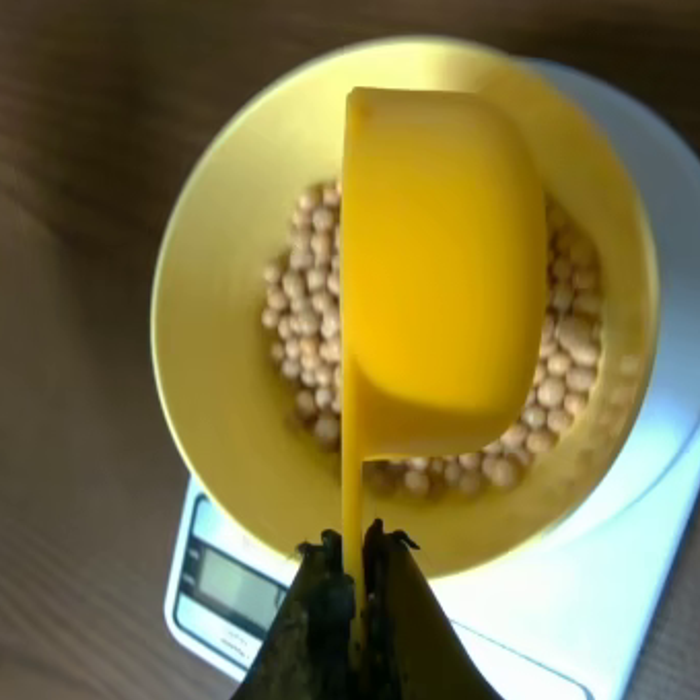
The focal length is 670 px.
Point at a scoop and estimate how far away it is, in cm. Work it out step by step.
Location: (441, 241)
Edge pixels: (344, 347), (538, 347)
Apparent span = 538 − 344 = 194 px
Physical span ≈ 2.9 cm
Distance from the camera = focal length × physical span ÷ apparent span = 670 × 2.9 ÷ 194 = 10.0 cm
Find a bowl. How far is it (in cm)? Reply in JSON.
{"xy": [254, 458], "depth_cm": 17.6}
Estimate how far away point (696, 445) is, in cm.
17.1
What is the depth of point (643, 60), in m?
0.203
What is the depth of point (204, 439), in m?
0.171
